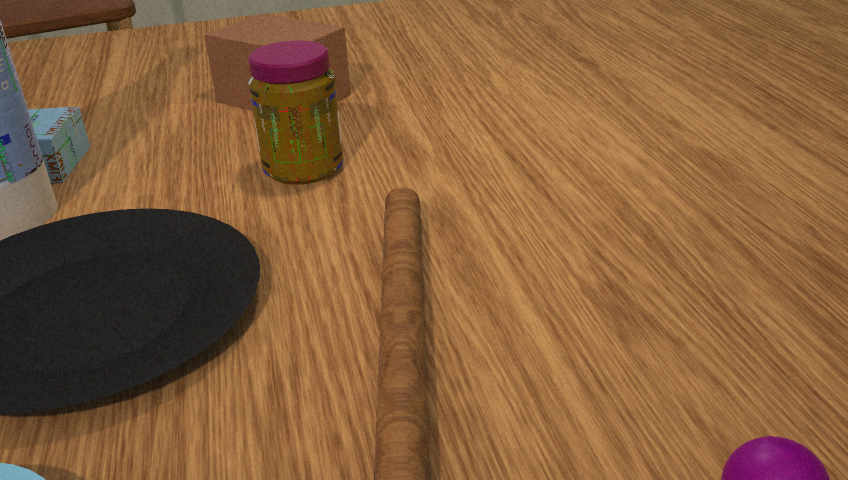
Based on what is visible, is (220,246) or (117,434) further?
(220,246)

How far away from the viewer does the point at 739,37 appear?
916mm

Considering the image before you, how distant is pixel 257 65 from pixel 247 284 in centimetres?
18.5

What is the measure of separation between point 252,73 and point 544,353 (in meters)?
0.31

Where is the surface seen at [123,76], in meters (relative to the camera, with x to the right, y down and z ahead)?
(-0.323, -0.176, 0.902)

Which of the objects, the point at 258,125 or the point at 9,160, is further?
the point at 258,125

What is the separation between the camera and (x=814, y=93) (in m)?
0.77

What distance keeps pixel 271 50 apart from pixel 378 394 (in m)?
0.33

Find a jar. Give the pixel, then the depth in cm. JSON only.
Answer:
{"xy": [295, 111], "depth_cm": 62.2}

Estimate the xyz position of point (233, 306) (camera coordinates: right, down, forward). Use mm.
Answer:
(-112, 39, 495)

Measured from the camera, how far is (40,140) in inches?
26.07

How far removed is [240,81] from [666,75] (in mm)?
414

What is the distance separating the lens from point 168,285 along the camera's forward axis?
1.756ft

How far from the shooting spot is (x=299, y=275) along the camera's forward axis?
1.790 feet

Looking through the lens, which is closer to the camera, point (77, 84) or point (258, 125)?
point (258, 125)

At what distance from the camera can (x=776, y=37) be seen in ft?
2.99

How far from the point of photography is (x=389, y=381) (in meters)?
0.41

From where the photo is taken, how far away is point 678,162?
2.168 feet
